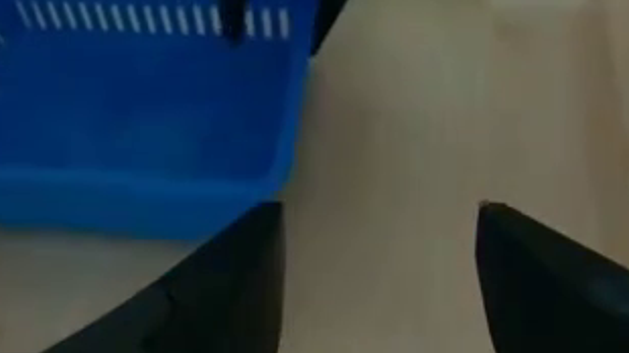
What's the range from the camera to the surface at (x=350, y=191)? Roughly 23 centimeters from the viewpoint.
Checking: how far is the surface at (x=297, y=313) from my camera right now? Approximately 21 centimeters.
Tell me if the surface at (x=53, y=165) is beyond 30 centimeters from the camera. nope
Could you tell me how far apart the surface at (x=350, y=191) and the surface at (x=297, y=313) really are? My estimate is 5 centimeters.
Distance of the surface at (x=619, y=31) from the lens? It's 26 centimeters away.
What is the depth value of the surface at (x=376, y=138)? The surface at (x=376, y=138) sits about 24 centimeters away.
How much distance separates the camera from the surface at (x=362, y=264)? Somewhere near 22 centimeters.
camera to the surface at (x=526, y=138) distance pls Estimated at 24 centimeters.
